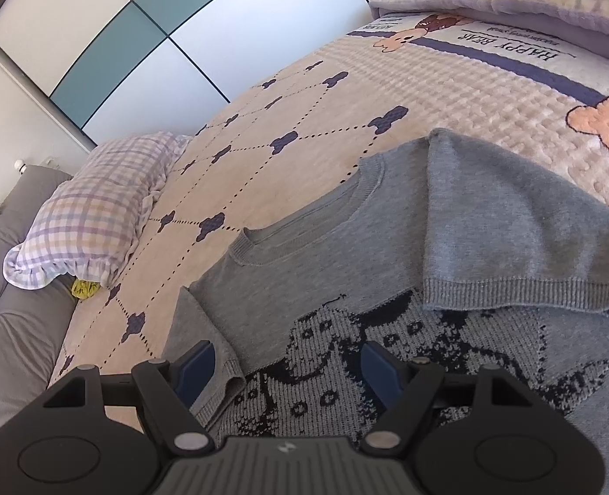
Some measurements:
Does the camera see pixel (530,234) at a greater distance than pixel (113,256)?
=> nope
Find the distance between pixel (530,234) and pixel (453,64). Measure in mm. Leave out the unit.
=> 359
Which is farther away in this picture, pixel (526,255) or pixel (453,64)?
=> pixel (453,64)
What's the camera depth reading for pixel (50,335) in mm? Leave out the unit.
=> 628
In this image, which is closer: pixel (463,238) or pixel (273,266)?
=> pixel (463,238)
Can you estimate how far pixel (463,238) is from pixel (526,255) in mm? Leave out the unit.
=> 48
